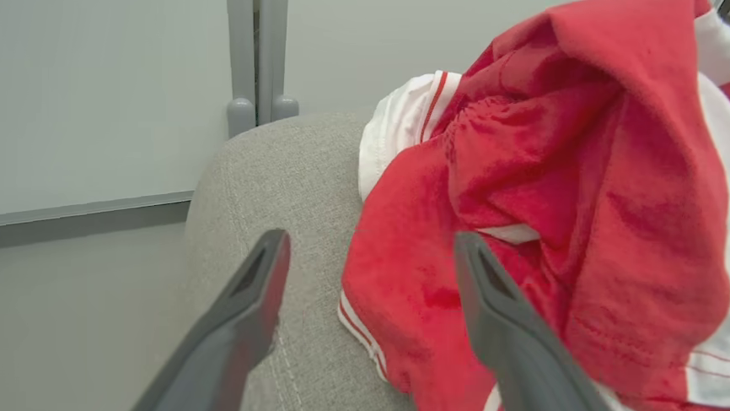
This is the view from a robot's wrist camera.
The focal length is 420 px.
camera-to-spot at pixel x=580, y=388 distance	6.6 cm.
depth of the spot at pixel x=380, y=20	63.0 cm.
the spot at pixel x=153, y=225 z-depth	69.9 cm.
camera distance the spot at pixel x=222, y=30 minus the spot at pixel x=311, y=121	17.2 cm.
